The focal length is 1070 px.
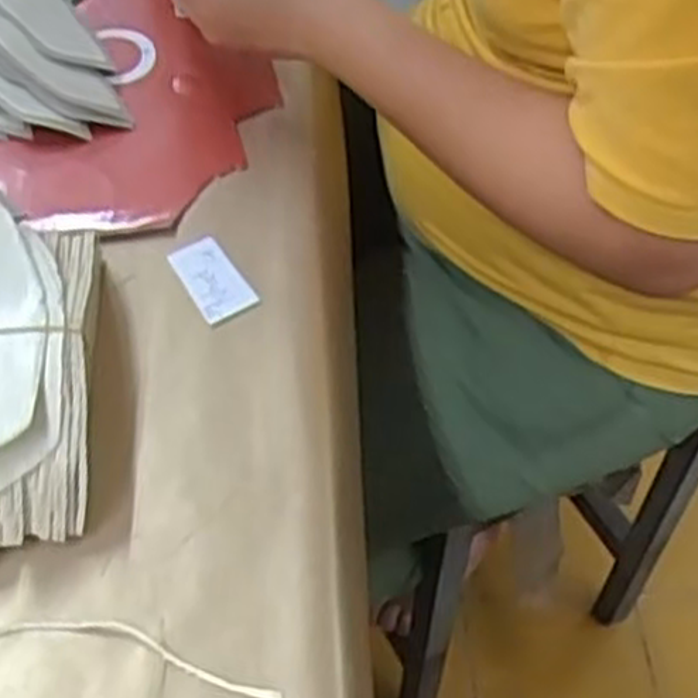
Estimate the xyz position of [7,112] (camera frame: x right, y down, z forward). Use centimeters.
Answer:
(-19.1, -13.2, 60.0)

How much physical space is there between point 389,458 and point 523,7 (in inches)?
10.59

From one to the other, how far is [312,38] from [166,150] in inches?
4.17

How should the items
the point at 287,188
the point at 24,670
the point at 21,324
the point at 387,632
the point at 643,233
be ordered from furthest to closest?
the point at 387,632
the point at 287,188
the point at 643,233
the point at 21,324
the point at 24,670

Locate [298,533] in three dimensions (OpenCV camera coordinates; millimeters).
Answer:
(-21, 77, 447)

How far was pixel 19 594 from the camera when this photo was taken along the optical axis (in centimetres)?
42.6

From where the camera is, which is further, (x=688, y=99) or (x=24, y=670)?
(x=688, y=99)

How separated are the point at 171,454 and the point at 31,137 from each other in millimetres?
231

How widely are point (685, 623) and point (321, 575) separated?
35.10 inches

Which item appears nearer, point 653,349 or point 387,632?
point 653,349

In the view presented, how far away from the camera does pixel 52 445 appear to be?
16.76 inches

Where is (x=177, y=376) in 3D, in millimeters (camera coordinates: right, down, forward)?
(-80, 13, 501)

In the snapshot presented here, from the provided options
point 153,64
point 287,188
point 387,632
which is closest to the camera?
point 287,188

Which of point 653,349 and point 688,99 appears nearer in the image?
point 688,99

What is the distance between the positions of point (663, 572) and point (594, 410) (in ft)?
2.160

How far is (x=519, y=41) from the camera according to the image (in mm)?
579

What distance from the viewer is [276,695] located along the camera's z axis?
404 millimetres

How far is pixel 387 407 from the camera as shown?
0.646 meters

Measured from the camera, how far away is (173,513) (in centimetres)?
45.4

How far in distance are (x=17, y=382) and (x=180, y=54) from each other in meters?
0.299

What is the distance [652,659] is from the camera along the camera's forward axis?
1176mm

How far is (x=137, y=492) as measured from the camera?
45.8 centimetres

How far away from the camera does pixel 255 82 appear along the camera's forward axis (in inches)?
25.06
